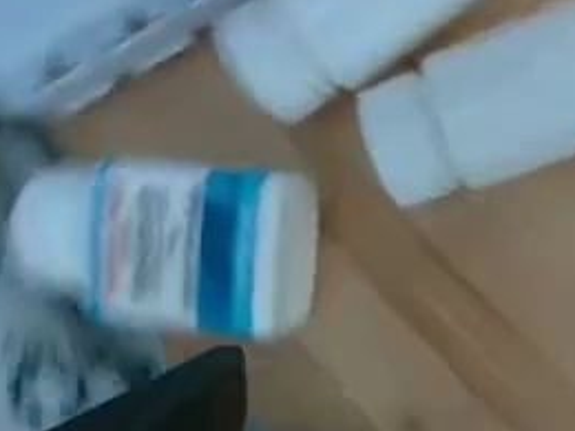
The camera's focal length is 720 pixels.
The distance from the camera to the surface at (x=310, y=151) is 0.238 m.
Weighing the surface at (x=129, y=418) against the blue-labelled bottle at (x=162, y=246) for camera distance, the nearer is the surface at (x=129, y=418).
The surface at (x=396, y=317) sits 0.228 m from the camera.
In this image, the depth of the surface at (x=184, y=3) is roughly 0.227 m.
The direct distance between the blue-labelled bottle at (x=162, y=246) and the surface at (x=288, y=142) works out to 0.054 m.
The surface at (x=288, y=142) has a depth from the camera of 0.241 m.
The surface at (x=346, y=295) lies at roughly 0.234 m from the camera.
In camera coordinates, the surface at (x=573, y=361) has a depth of 0.206 m.
